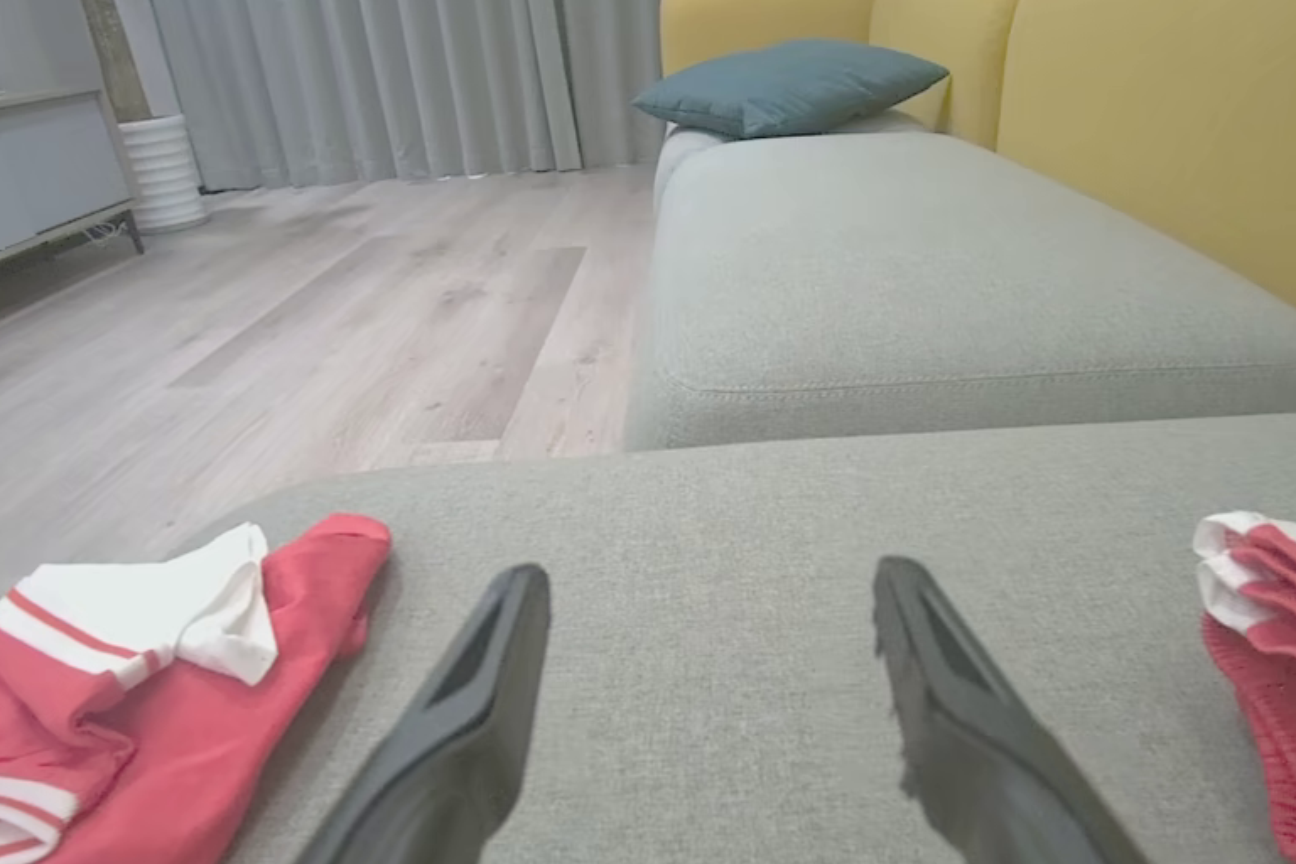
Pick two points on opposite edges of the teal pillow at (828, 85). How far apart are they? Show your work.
True size: about 65.1 cm
Opposite edges: (636, 99), (946, 77)
Size in the image = sqrt((946 - 636)^2 + (99 - 77)^2) = 311 px
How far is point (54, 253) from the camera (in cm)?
269.4
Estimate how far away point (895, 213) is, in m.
0.895
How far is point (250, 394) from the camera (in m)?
1.534
